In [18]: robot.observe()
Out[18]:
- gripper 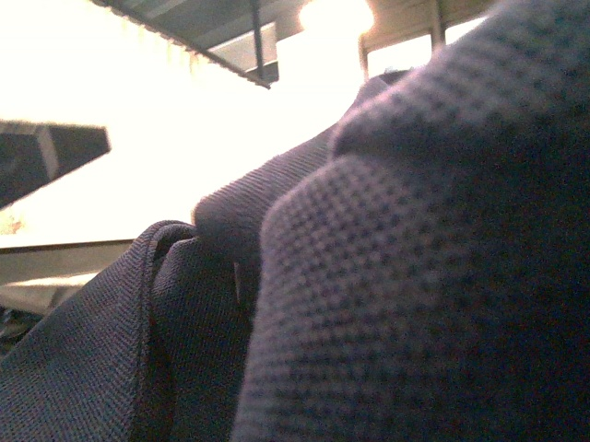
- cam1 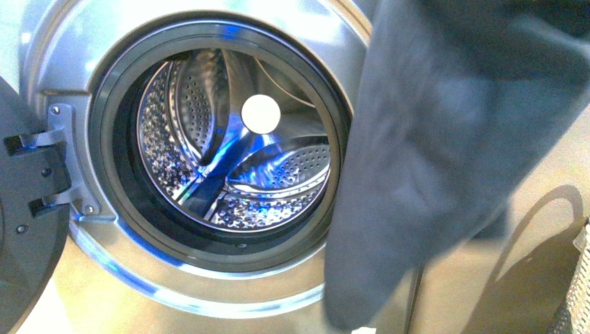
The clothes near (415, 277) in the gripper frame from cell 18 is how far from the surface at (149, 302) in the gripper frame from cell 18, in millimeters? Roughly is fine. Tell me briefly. Straight line: 56 mm.
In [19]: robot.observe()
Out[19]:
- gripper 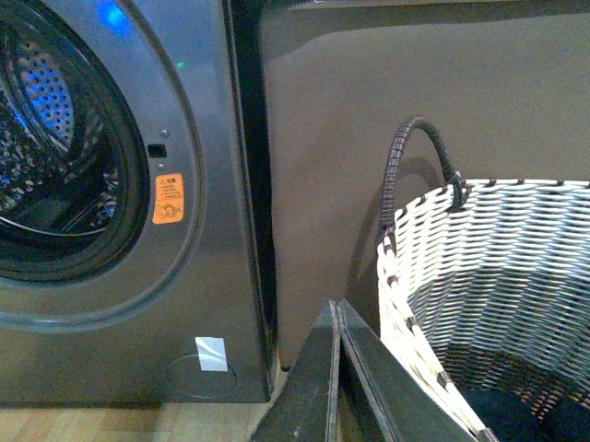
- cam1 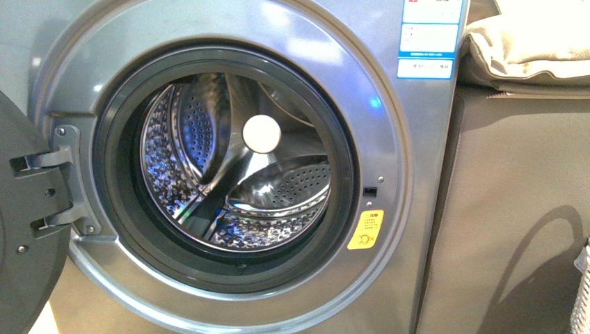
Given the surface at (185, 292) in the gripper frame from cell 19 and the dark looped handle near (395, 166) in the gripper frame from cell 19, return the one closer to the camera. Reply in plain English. The dark looped handle near (395, 166) in the gripper frame from cell 19, it seems.
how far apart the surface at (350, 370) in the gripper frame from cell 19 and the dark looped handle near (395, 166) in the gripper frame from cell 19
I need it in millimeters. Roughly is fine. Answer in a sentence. It's about 233 mm.
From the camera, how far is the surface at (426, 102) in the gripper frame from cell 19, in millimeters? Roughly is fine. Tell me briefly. About 368 mm from the camera.
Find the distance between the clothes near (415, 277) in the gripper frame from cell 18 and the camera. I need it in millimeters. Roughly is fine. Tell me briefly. About 49 mm.
